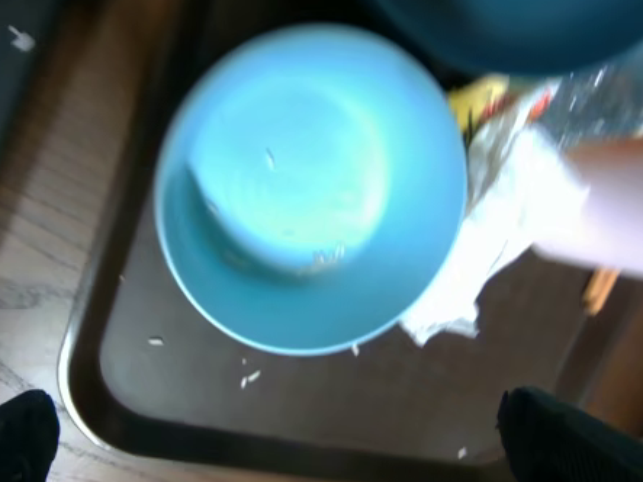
1. How far away from the viewer does the point at (266,138) sit (centimeters)?
20.4 cm
2. I need to know which of the point at (174,291) and the point at (37,109) is farther from the camera.
the point at (174,291)
3. How far away from the viewer does the point at (28,446) sit (centimeters)?
8.0 cm
4. Estimate how far from the lens the point at (277,237) is. (in centimeters)
21.8 cm
5. Not the pixel distance, the real one: how far is the point at (37,109) from the point at (363,269) (centimeters)?
15.3 cm
6. what depth is the point at (363,269) at
(in centimeters)
22.4 cm
